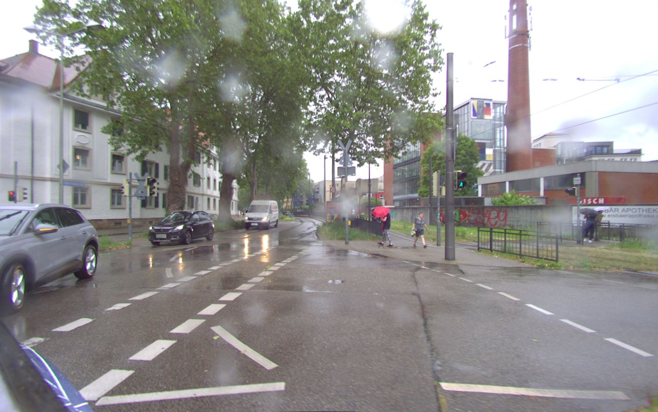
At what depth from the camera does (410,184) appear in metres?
62.9

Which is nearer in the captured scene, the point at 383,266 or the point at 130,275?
the point at 383,266

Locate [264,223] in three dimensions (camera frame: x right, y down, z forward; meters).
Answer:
(-5.06, 1.51, 28.96)

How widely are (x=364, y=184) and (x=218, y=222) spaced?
44.4 feet

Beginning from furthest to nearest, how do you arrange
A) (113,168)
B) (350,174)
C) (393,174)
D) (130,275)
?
(393,174), (113,168), (130,275), (350,174)

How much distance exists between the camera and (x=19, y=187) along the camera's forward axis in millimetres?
20214

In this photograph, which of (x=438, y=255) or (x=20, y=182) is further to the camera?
(x=20, y=182)

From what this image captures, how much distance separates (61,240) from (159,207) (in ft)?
104

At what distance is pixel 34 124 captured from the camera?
79.7 feet

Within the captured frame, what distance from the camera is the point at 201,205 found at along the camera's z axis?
4715cm

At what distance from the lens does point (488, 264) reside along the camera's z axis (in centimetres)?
1040

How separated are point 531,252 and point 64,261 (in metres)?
14.8

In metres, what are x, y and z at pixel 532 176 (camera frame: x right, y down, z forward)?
(18.00, -2.37, 29.54)

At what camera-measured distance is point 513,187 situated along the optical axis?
32715 mm

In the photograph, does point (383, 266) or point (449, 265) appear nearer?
point (449, 265)

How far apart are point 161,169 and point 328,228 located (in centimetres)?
2118

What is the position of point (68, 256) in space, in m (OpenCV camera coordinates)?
(-4.95, 0.97, 6.63)

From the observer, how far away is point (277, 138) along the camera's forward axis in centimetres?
3189

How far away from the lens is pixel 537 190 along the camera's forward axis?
2923cm

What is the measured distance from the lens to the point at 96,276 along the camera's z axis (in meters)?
7.79

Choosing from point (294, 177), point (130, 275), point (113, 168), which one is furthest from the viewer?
point (294, 177)

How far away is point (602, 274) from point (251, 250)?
23779mm

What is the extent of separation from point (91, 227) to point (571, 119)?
20737mm
